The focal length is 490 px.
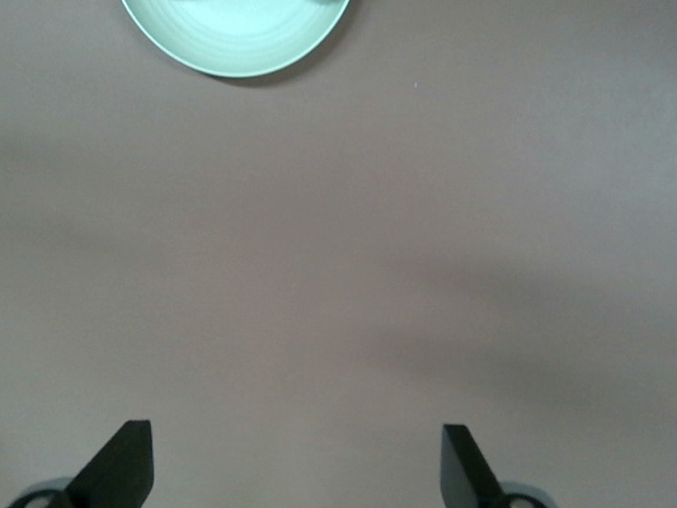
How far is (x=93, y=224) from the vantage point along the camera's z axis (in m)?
0.520

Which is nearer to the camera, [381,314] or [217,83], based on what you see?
[217,83]

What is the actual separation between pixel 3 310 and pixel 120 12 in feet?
1.163

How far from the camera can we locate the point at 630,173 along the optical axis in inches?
19.08

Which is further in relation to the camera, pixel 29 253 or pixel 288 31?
pixel 29 253

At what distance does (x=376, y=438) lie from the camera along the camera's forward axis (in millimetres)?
578

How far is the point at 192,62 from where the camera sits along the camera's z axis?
457 mm

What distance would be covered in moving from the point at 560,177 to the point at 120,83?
446 mm

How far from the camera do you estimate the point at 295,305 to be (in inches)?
21.11

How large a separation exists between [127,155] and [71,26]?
130 millimetres

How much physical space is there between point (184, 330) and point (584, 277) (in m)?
0.437

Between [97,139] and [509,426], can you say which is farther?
[509,426]

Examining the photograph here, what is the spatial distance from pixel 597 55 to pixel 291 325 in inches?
15.93

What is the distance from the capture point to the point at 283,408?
572 millimetres

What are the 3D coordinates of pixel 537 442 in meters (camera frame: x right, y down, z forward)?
(0.232, 0.220, 0.569)

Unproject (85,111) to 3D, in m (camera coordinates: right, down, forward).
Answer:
(-0.255, -0.144, 0.489)

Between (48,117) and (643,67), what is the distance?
581 millimetres

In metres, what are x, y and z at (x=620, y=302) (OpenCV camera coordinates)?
(0.299, 0.052, 0.520)

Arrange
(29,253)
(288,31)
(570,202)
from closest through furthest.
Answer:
(288,31) < (570,202) < (29,253)

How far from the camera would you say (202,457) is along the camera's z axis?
59.6 centimetres

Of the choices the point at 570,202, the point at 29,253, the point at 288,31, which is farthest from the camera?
the point at 29,253

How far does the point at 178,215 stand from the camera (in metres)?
0.514

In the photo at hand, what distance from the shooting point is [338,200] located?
1.651ft
